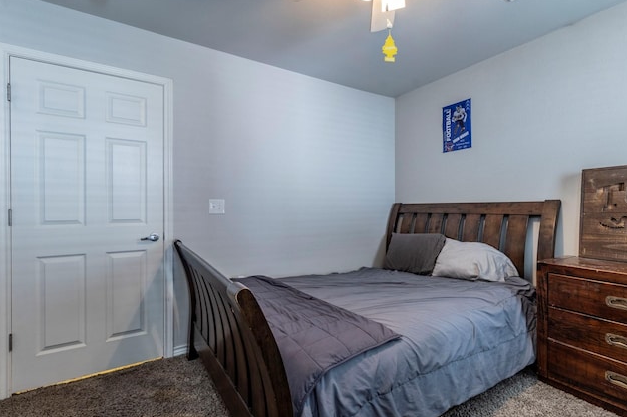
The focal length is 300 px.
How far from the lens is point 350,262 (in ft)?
10.5

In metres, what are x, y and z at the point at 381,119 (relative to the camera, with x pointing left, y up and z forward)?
(-0.77, 1.02, 3.41)

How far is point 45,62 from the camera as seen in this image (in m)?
1.89

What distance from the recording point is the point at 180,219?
231 cm

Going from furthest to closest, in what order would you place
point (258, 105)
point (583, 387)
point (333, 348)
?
1. point (258, 105)
2. point (583, 387)
3. point (333, 348)

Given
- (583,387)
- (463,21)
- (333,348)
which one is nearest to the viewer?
(333,348)

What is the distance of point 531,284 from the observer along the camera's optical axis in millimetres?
2167

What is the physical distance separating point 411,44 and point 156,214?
7.71 ft

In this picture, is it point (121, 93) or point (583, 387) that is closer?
point (583, 387)

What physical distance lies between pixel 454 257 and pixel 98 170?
2.71 meters

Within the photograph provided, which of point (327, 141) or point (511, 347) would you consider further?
point (327, 141)

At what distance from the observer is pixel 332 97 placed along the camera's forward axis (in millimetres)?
3047

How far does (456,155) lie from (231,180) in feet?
6.94

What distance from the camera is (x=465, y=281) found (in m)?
2.26

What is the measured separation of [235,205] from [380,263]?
1.79 m

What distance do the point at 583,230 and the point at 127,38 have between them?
3.43 m

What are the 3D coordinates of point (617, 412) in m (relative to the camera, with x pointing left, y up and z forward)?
(-1.60, -1.07, 1.58)

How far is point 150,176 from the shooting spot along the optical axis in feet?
7.27

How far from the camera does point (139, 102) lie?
7.17 feet

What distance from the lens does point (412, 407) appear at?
4.22 feet

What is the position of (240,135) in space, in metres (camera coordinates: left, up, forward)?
(0.62, 0.62, 2.55)

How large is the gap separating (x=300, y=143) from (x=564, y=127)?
6.77ft

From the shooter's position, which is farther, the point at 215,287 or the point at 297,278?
the point at 297,278
